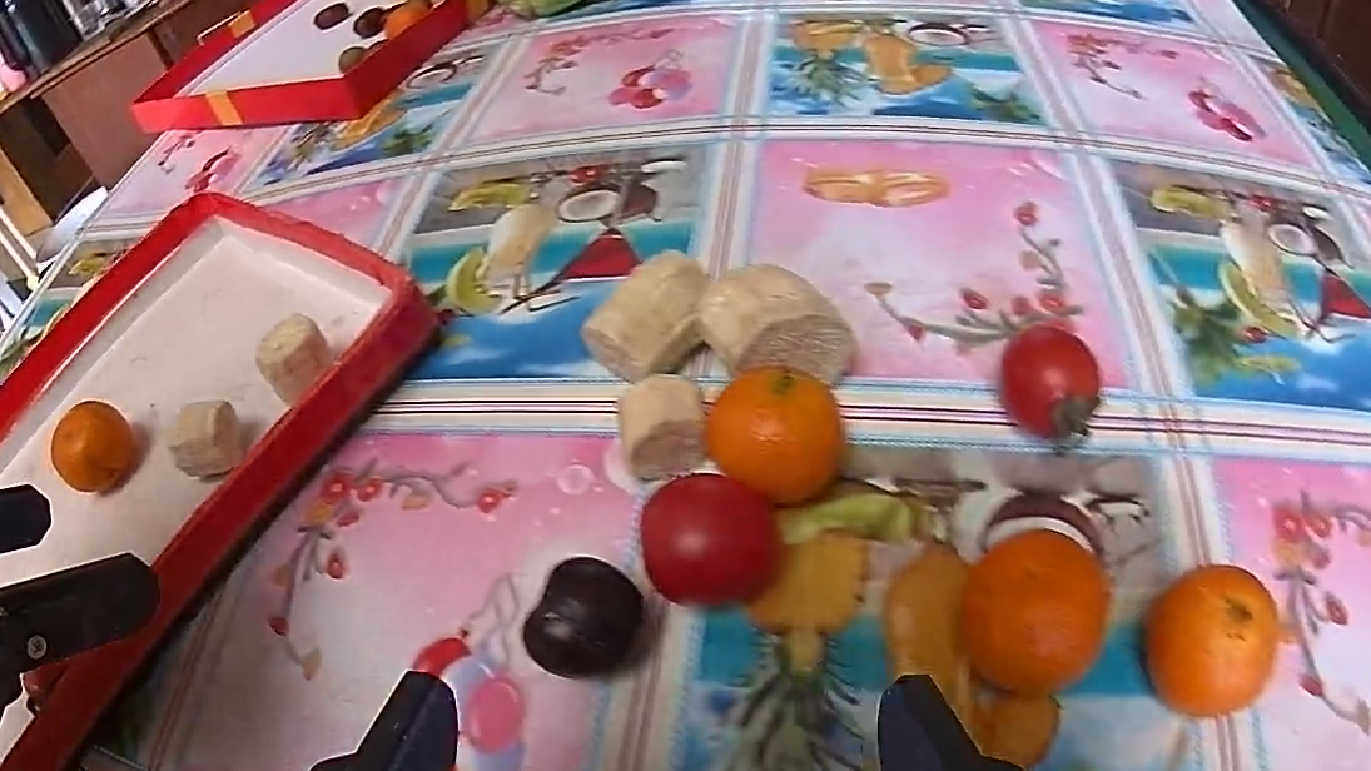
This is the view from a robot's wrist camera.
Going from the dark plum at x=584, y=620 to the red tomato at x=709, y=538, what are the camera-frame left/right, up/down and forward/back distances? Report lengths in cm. right 3, up 2, forward 0
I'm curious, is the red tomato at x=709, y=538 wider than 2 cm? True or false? True.
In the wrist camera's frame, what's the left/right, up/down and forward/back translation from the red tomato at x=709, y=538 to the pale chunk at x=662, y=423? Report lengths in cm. left 1, up 3, forward 2
